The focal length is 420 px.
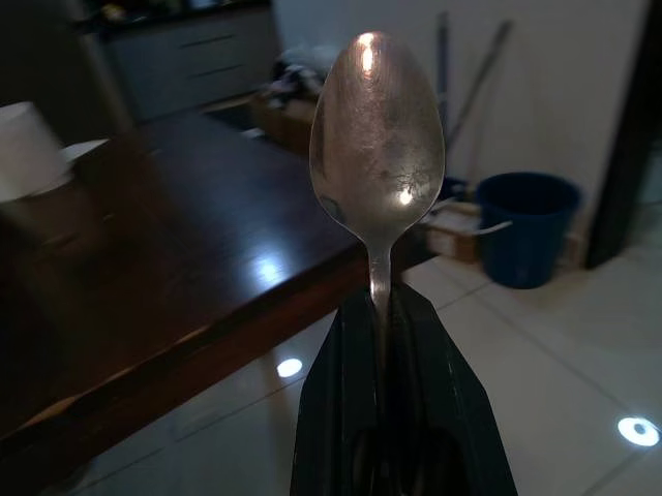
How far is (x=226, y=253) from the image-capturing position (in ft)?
1.206

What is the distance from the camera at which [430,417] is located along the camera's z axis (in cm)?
6.6

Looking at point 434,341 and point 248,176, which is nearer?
point 434,341

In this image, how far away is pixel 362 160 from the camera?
11.8cm

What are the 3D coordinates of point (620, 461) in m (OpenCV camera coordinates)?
(0.575, 0.425, 0.826)

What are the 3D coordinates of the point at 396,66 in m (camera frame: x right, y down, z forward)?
(0.019, -0.049, 0.116)

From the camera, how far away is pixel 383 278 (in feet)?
0.353

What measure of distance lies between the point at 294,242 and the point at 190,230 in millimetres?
122

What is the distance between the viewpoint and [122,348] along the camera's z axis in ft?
0.946

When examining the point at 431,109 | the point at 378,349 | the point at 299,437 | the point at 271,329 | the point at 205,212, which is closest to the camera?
the point at 299,437

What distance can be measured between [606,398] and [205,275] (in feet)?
3.201

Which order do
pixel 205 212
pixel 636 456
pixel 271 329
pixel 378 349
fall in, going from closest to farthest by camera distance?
pixel 378 349
pixel 271 329
pixel 205 212
pixel 636 456

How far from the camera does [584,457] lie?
2.751 feet

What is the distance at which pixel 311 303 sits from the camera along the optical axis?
13.37 inches

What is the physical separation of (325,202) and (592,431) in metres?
1.014

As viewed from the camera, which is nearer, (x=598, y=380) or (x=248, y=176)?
(x=248, y=176)

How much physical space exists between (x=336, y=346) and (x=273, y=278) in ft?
0.804

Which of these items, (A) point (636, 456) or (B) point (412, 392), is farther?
(A) point (636, 456)

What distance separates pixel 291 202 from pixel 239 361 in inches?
6.73

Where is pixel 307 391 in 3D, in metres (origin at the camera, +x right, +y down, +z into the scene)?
(-0.003, 0.026, 0.074)

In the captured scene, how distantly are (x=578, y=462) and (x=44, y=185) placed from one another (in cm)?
107.5

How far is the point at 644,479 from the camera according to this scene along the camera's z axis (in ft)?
2.621

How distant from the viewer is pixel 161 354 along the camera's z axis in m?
0.282
